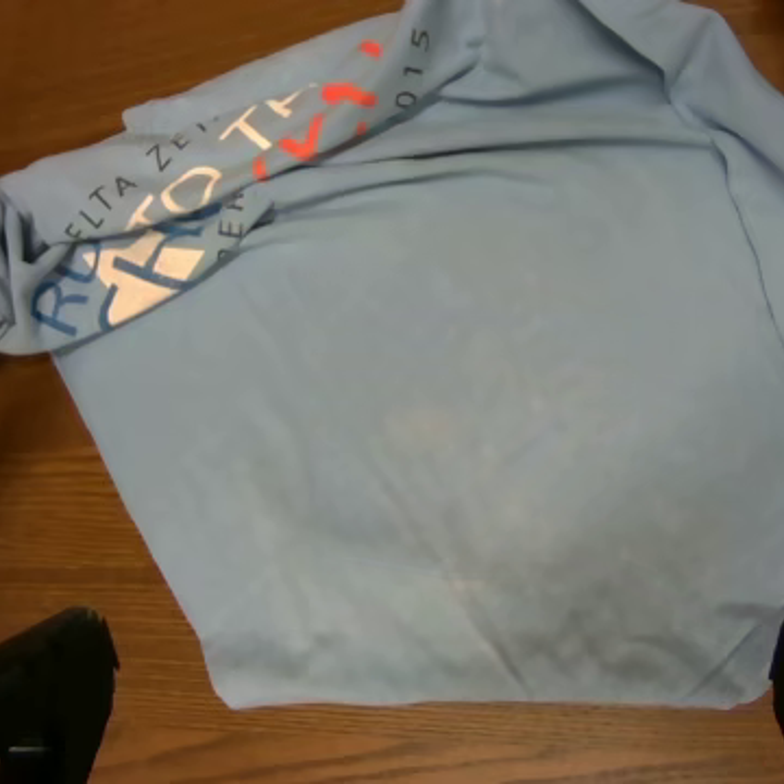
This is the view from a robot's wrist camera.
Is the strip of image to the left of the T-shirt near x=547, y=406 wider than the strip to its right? Yes
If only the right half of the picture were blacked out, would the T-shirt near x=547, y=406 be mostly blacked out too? Yes
